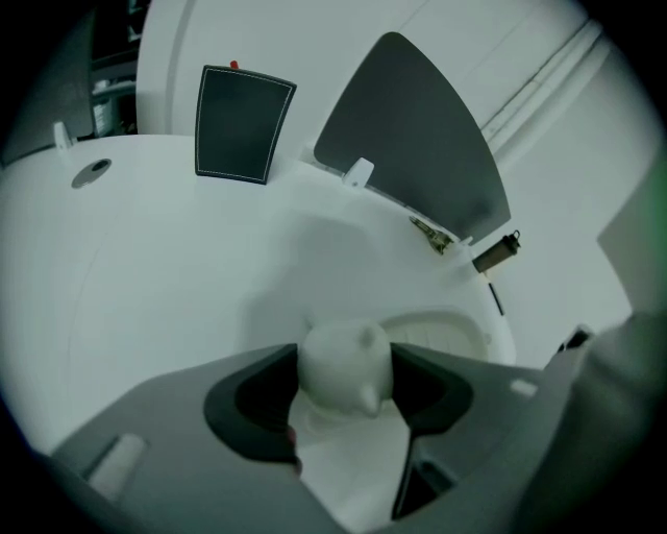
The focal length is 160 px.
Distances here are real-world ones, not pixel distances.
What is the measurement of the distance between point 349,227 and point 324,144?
14.3 centimetres

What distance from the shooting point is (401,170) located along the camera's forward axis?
0.264m

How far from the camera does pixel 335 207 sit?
217 millimetres

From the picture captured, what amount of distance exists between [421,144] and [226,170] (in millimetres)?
306

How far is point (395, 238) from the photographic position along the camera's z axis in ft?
0.852

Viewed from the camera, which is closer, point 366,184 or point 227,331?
point 227,331

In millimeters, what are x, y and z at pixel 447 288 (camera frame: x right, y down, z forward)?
(228, 44, 277)

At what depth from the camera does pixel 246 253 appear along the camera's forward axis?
121 mm

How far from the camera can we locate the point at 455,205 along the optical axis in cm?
36.5

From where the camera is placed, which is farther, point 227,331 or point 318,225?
point 318,225

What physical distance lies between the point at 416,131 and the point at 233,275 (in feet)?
1.074

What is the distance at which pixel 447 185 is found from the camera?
11.85 inches

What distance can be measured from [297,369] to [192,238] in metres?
0.128

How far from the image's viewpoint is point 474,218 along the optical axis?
42.1cm

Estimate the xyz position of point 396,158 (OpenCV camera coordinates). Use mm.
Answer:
(111, -196, 240)

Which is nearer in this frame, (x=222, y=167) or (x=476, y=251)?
(x=222, y=167)

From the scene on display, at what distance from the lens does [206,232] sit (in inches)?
4.38
